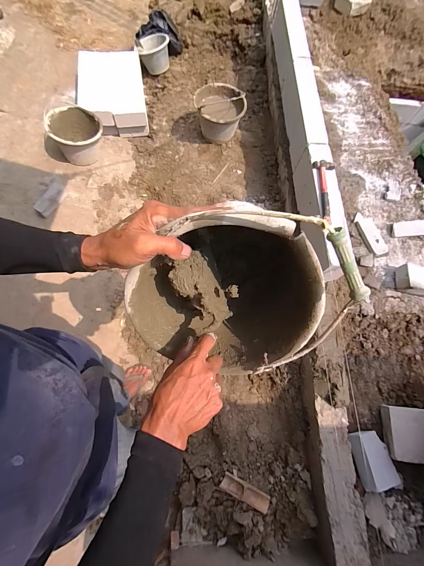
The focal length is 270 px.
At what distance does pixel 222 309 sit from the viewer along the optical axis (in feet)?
1.44

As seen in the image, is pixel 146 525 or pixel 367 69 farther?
pixel 367 69

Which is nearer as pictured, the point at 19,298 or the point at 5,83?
the point at 19,298

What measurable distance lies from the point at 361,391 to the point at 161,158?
156.9 centimetres

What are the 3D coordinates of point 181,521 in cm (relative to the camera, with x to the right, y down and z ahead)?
(-11.7, 91.7, 103.6)

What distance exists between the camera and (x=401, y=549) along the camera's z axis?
0.90m

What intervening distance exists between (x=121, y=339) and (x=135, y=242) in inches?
43.97

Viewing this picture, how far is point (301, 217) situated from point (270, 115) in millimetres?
1541

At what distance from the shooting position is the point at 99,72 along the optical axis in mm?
1635

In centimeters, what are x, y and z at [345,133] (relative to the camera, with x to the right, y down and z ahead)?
(69.0, -77.3, 139.8)

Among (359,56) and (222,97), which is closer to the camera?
(222,97)

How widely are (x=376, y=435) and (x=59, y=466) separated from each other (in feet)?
3.85

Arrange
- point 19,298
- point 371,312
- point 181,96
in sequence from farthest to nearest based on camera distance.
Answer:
1. point 181,96
2. point 19,298
3. point 371,312

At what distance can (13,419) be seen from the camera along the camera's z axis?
259mm

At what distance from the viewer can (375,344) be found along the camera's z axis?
1.15 metres

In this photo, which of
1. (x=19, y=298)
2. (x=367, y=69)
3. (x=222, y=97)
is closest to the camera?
(x=19, y=298)

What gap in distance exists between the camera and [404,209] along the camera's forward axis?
49.68 inches

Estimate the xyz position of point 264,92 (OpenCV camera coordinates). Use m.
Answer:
(0.311, -1.128, 1.599)

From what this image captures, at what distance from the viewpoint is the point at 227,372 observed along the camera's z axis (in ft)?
1.45

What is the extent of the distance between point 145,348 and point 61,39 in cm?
199.6

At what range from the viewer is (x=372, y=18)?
5.951 ft

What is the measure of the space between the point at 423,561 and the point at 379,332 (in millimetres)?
734

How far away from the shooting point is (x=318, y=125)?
1.13 metres
